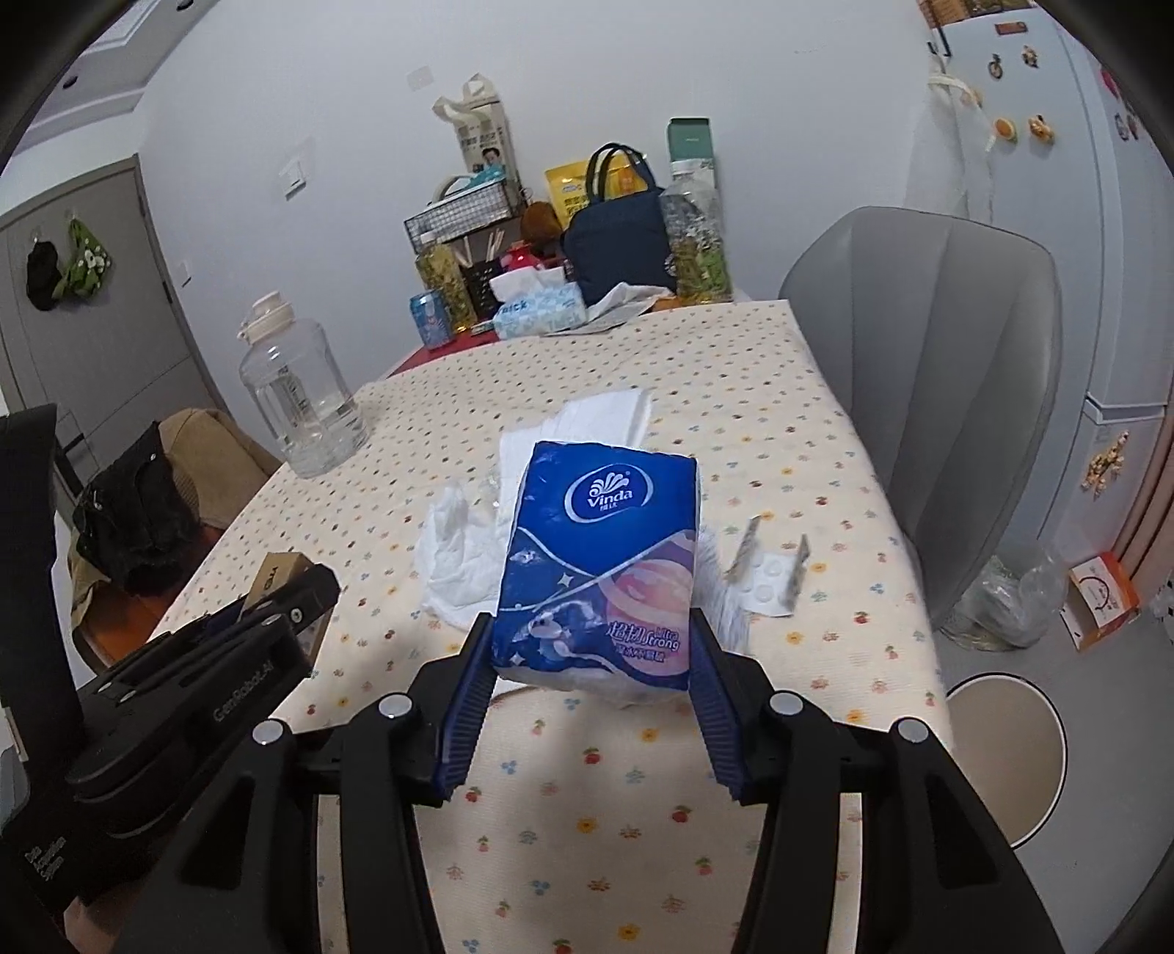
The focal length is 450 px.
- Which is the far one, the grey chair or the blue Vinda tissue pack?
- The grey chair
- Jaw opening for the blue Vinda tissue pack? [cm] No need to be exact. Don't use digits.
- Five centimetres
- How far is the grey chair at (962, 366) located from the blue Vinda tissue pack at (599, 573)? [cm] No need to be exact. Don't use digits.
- Fifty-eight centimetres
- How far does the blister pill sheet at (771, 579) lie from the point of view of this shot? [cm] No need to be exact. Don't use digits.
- Twenty-two centimetres
